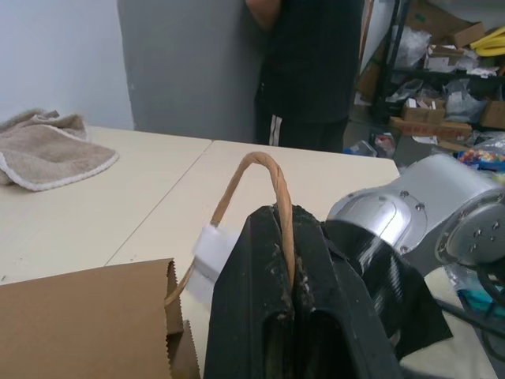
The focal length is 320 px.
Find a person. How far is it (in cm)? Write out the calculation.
Pixel: (312, 72)
Edges: (259, 76), (355, 76)
Apparent size = 355 - 259 = 96 px
Real size: about 27.6 cm
Depth = focal length * real size / apparent size = 320 * 27.6 / 96 = 92.0 cm
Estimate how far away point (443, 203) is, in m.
0.18
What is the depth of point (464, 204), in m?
0.18
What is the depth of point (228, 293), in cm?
6.3
